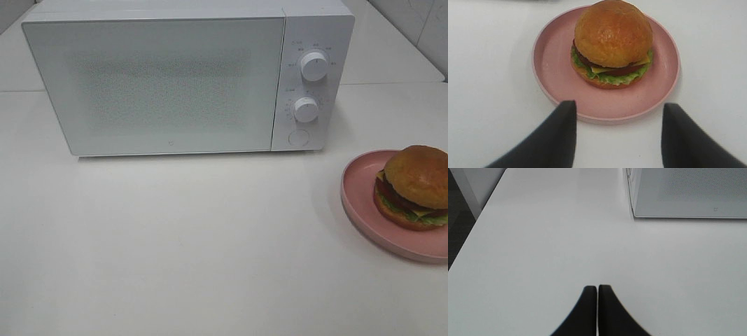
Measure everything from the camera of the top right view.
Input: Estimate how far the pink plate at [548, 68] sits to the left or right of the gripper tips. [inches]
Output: 3.8 to the left
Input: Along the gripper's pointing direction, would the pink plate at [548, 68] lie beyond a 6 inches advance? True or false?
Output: True
